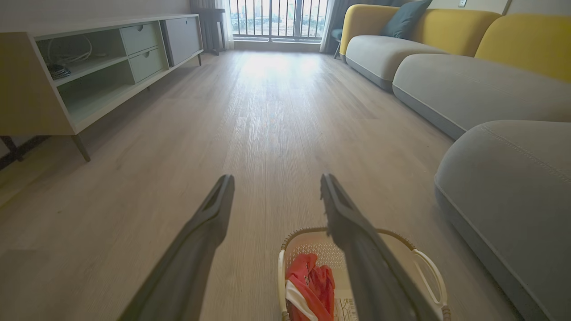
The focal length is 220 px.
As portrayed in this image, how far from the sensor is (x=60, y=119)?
0.79m

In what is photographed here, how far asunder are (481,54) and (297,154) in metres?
1.65

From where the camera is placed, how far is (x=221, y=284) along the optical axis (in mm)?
544

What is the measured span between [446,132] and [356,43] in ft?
5.45

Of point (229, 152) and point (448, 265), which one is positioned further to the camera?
point (229, 152)

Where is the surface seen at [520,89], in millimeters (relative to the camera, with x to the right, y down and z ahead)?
(1000, -278, 871)

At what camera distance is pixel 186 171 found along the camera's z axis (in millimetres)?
915

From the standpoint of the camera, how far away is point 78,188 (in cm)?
81.4

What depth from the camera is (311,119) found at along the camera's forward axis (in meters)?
1.39

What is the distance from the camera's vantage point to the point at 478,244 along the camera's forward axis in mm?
551

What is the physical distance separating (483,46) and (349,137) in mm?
1351

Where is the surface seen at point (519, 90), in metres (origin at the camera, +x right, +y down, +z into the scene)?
(0.991, -0.270, 0.867)

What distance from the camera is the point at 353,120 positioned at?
1.39 metres

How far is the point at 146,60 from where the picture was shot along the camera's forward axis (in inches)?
53.87

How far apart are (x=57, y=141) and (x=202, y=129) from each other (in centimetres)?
73.5

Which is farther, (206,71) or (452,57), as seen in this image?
(206,71)

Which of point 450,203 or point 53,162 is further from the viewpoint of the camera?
point 53,162

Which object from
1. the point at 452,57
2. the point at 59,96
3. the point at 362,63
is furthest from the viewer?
the point at 362,63

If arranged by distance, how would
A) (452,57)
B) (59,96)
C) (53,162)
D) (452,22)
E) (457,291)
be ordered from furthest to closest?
(452,22) → (452,57) → (53,162) → (59,96) → (457,291)

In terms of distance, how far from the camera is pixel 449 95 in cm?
116.4

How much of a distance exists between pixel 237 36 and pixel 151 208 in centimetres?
358.0

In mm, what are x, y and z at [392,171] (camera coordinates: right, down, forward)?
(473, 74, 946)

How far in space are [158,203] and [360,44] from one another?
2438 millimetres
